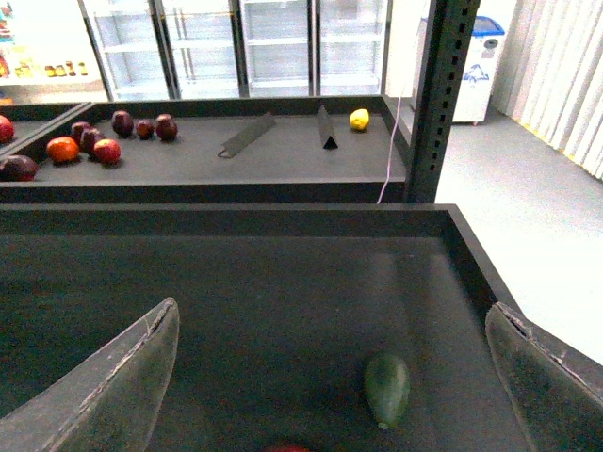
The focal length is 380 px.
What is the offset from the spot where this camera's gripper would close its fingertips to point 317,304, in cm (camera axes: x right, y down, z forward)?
(1.8, 10.5, 54.4)

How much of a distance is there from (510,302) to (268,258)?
431mm

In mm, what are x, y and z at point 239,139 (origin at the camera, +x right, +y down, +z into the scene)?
(-202, -296, 1223)

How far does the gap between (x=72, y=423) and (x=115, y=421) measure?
1.2cm

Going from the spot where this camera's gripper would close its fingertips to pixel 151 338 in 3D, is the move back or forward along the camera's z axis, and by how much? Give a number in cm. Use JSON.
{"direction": "back", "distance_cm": 1.8}

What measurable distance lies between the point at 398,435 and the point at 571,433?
434 mm

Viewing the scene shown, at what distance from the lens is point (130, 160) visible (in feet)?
3.781

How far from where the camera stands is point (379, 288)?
676 millimetres

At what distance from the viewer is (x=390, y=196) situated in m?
0.868

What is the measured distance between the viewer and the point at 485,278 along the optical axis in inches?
23.70

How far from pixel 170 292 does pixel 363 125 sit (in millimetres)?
897

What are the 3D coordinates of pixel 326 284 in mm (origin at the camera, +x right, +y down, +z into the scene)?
(45, 99, 688)

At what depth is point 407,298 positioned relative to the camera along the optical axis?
65.1cm

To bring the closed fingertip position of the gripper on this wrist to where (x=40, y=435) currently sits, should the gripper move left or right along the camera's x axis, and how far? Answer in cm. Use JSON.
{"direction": "left", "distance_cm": 4.8}

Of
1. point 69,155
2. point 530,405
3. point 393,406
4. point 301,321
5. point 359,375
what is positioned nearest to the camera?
point 530,405

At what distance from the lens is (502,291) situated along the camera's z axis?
57.5 cm

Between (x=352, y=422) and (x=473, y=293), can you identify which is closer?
(x=352, y=422)

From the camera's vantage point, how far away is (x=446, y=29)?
1.995 feet

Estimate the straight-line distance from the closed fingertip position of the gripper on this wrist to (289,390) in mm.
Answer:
448

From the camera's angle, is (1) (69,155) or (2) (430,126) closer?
(2) (430,126)

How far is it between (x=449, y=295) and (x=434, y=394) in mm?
211

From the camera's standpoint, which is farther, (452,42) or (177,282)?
(177,282)

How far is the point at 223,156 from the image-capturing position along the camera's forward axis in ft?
3.777

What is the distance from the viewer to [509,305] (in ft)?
1.798

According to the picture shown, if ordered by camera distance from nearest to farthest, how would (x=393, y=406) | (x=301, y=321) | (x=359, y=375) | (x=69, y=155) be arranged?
1. (x=393, y=406)
2. (x=359, y=375)
3. (x=301, y=321)
4. (x=69, y=155)

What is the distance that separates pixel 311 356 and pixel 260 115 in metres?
1.137

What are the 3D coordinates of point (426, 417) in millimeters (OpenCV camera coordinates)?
(156, 234, 466)
